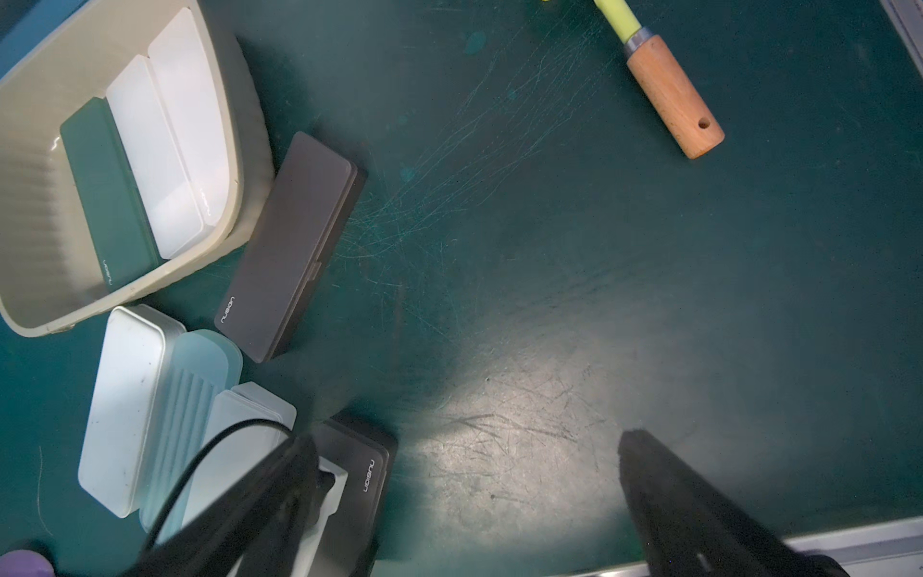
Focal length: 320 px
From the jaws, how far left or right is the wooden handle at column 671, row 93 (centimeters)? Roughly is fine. right by 14 centimeters
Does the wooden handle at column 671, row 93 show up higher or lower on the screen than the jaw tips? higher
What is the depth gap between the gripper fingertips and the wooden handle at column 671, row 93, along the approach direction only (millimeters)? 185 millimeters
